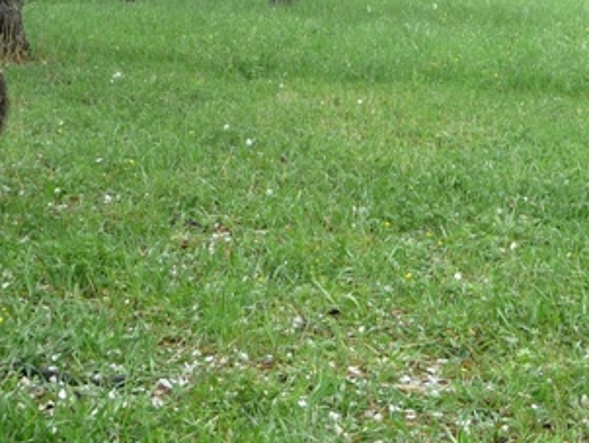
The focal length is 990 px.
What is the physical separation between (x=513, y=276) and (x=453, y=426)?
69.6 inches

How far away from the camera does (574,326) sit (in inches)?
202

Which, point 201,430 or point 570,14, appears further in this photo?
point 570,14

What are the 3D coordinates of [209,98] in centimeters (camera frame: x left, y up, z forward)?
(91, 132, 1078)

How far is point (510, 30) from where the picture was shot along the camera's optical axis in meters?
16.0

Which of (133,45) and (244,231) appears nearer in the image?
(244,231)

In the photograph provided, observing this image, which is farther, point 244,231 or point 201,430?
point 244,231

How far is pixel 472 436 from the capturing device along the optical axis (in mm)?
4077

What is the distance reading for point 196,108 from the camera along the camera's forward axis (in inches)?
401

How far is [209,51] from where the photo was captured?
1347 cm

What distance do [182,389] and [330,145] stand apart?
4.57 meters

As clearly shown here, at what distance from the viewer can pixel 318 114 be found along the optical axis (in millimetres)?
10115

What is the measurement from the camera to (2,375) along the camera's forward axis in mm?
4546

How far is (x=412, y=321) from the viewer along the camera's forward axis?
5248mm

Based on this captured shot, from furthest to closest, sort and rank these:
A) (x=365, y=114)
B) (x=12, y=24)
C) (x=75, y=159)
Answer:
(x=12, y=24) → (x=365, y=114) → (x=75, y=159)

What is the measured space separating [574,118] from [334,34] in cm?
568

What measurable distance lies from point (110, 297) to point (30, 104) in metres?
5.37

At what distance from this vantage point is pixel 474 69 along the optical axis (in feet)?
41.2

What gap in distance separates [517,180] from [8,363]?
14.5 feet

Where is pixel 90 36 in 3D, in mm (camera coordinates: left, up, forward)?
(2990, 2730, 14838)

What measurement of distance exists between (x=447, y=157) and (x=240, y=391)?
449 cm

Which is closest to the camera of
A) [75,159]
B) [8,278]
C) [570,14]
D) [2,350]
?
[2,350]

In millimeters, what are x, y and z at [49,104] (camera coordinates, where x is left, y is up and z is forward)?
(2483, 1192, 10284)
